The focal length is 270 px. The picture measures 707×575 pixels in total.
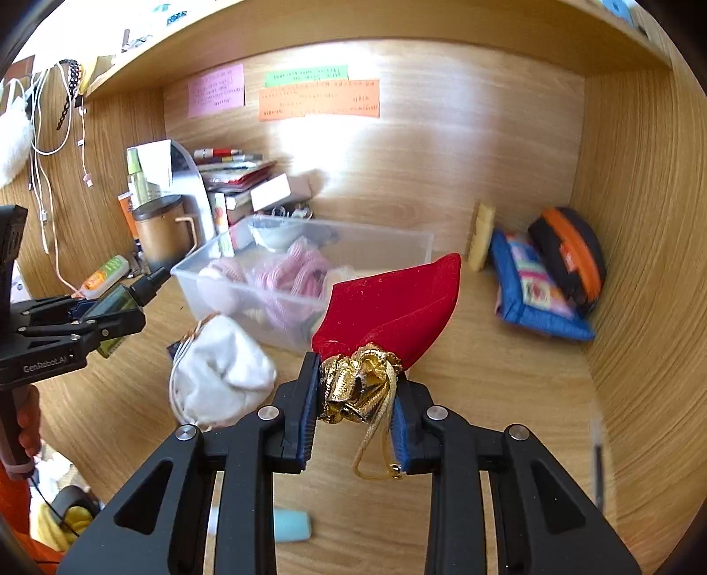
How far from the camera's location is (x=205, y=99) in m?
0.38

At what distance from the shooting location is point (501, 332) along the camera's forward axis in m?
0.28

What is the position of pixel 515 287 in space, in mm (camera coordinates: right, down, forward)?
(173, -1, 256)

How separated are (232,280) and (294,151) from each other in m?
0.27

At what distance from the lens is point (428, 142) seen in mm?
351

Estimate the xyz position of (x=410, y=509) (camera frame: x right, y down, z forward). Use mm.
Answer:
(40, 149, 137)

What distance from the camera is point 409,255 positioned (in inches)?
12.89

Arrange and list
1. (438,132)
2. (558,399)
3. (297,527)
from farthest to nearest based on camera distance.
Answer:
(438,132)
(558,399)
(297,527)

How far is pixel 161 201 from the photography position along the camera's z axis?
344 mm

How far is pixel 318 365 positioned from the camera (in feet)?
0.34

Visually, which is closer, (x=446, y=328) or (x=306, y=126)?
(x=446, y=328)

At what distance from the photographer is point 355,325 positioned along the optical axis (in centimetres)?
12.7

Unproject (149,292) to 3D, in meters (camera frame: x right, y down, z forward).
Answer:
(-0.164, 0.003, 0.177)

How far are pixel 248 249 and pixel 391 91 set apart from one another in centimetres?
31.4

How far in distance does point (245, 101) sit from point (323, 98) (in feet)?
0.49

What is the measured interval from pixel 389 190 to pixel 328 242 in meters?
0.14

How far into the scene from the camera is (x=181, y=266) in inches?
10.15

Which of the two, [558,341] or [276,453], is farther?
[558,341]

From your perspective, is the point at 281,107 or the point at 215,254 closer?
the point at 215,254

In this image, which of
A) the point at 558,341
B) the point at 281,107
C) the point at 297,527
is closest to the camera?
the point at 297,527

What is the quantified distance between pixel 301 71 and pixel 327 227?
0.27 metres

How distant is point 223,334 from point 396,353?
5.88 inches

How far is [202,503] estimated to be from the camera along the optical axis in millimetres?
47
